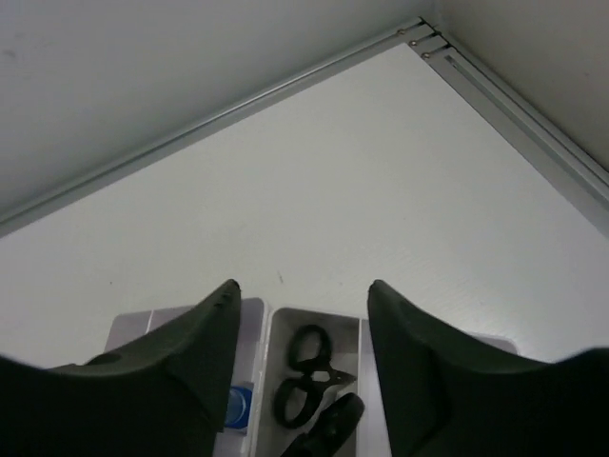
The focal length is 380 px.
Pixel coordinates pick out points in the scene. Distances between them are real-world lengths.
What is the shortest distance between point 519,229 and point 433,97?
0.599 ft

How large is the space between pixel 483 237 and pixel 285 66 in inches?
13.34

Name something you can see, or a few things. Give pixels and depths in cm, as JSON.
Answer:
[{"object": "scissors", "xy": [306, 376], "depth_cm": 21.0}, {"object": "blue-capped bottle", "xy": [240, 405], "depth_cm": 20.1}]

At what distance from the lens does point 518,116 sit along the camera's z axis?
1.323 ft

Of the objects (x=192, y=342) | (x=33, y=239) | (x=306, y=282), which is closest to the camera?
(x=192, y=342)

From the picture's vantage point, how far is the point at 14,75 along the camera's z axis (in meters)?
0.38

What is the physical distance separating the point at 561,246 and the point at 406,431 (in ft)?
1.01

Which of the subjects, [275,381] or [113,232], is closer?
[275,381]

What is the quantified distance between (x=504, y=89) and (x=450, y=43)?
10.4 centimetres

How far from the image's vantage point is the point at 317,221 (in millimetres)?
378

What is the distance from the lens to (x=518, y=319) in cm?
30.4

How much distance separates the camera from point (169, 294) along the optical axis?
0.37 meters

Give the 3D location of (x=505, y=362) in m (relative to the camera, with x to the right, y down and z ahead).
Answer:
(0.036, 0.024, 0.068)

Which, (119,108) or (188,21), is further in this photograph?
(119,108)

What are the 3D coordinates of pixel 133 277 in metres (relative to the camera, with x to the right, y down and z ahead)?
(-0.181, 0.048, 0.384)

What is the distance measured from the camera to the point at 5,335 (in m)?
0.38

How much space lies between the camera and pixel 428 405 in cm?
7.7

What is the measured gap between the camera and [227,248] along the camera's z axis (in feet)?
1.25
